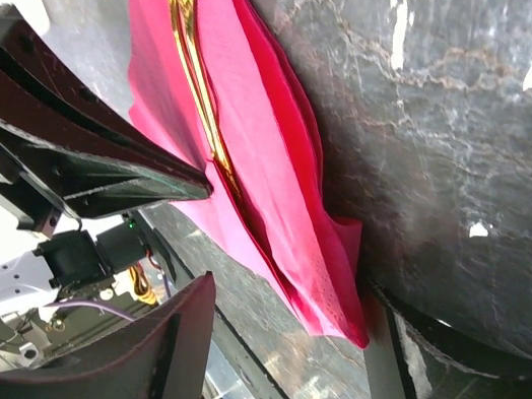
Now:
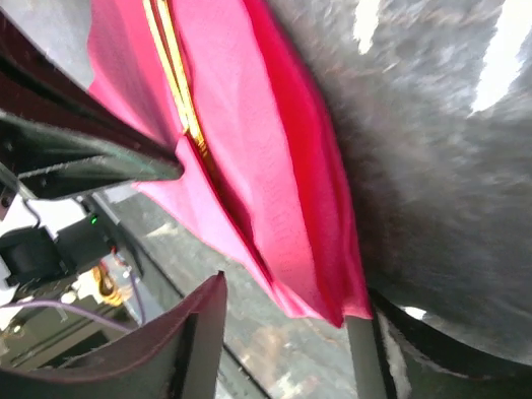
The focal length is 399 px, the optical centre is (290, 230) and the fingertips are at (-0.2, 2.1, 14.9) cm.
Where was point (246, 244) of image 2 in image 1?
[270, 264]
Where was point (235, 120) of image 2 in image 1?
[252, 152]
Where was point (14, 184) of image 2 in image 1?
[60, 205]
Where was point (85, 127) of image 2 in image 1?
[123, 155]
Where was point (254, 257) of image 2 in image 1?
[275, 274]
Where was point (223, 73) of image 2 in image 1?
[242, 110]
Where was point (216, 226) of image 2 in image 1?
[242, 244]
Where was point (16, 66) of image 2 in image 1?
[64, 102]
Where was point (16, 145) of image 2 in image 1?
[63, 171]
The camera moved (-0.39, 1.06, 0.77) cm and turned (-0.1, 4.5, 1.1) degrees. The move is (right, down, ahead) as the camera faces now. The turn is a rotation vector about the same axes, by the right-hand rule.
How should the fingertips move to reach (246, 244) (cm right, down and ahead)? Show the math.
Match in image 1: (270, 264)
Lens distortion: small
Without the rotation = (270, 264) rotated by (0.1, -4.5, -1.1) degrees = (239, 264)
Disparity in y = 264 − 244 = 20 px
Pixels from centre = 264 − 230 = 34 px
Depth = (focal length × move down − pixels from centre × move ahead) / disparity = (399 × 1.06 − 34 × 0.77) / 20 = (422.94 − 26.18) / 20 = 396.76 / 20 = 19.8 cm
Right of the camera = (x − centre x) × depth / focal length = (246 − 290) × 19.8 / 399 = -2.2 cm
Down from the camera = (y − centre y) × depth / focal length = (244 − 230) × 19.8 / 399 = 0.7 cm
Offset = (right, down, depth) − fingertips = (-2.2, 0.7, 19.8) − (-0.2, 2.1, 14.9) = (-2.0, -1.4, 4.9) cm
Between the fingers? no
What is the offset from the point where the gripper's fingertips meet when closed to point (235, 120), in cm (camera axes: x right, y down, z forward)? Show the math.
Match in image 1: (252, 152)
Lens distortion: small
Without the rotation = (252, 152) rotated by (0.1, -4.5, -1.1) degrees = (219, 151)
Disparity in y = 151 − 120 = 31 px
Pixels from centre = 151 − 230 = -79 px
Depth = (focal length × move down − pixels from centre × move ahead) / disparity = (399 × 1.06 − (-79) × 0.77) / 31 = (422.94 − (-60.83)) / 31 = 483.77 / 31 = 15.6 cm
Right of the camera = (x − centre x) × depth / focal length = (235 − 290) × 15.6 / 399 = -2.2 cm
Down from the camera = (y − centre y) × depth / focal length = (120 − 230) × 15.6 / 399 = -4.3 cm
Offset = (right, down, depth) − fingertips = (-2.2, -4.3, 15.6) − (-0.2, 2.1, 14.9) = (-2.0, -6.4, 0.7) cm
Between the fingers? no
